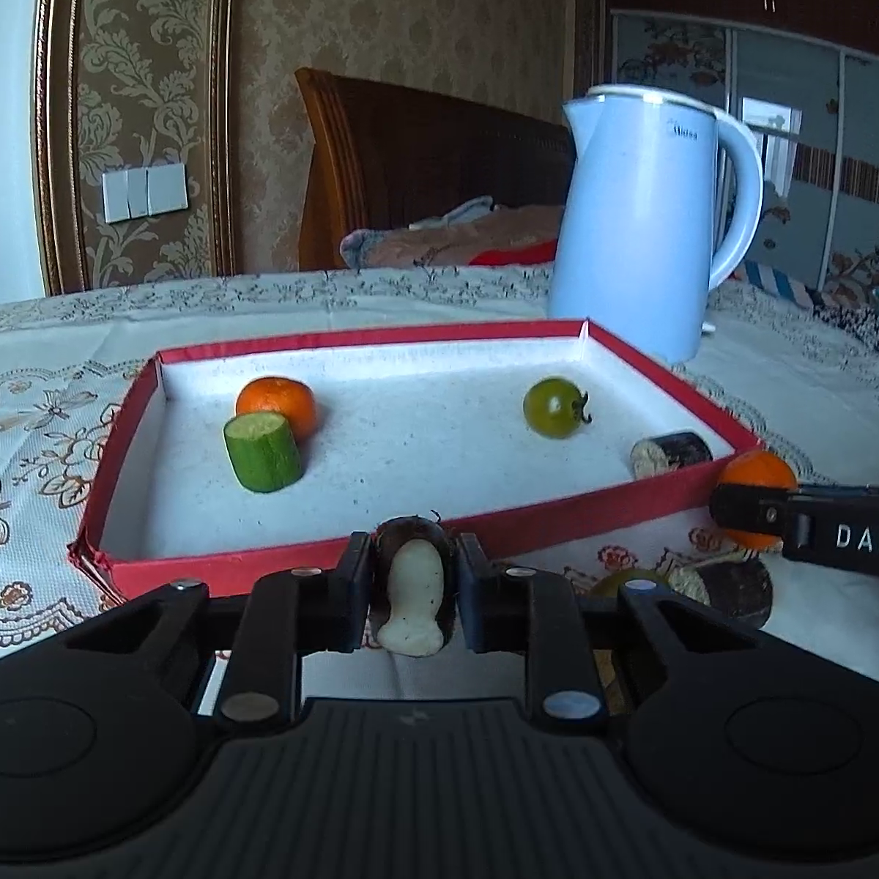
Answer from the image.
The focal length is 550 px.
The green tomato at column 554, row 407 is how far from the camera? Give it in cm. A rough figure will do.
30 cm
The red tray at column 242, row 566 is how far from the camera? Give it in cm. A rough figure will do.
18 cm
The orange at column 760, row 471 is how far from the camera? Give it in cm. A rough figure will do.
20 cm
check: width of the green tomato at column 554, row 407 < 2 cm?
no
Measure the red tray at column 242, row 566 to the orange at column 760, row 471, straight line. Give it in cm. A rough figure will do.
21 cm
